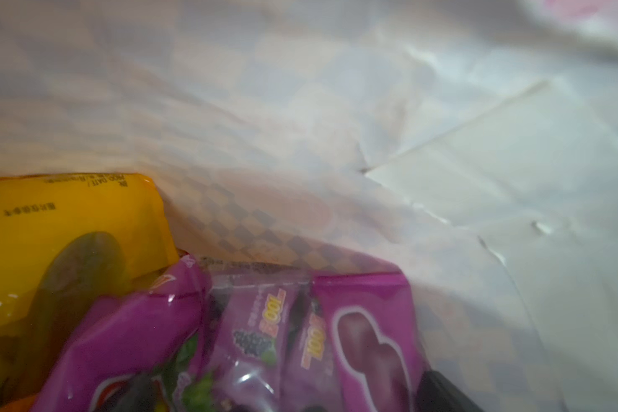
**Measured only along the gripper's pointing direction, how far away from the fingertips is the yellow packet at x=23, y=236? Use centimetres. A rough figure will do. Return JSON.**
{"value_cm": 3}

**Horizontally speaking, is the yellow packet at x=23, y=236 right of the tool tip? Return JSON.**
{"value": false}

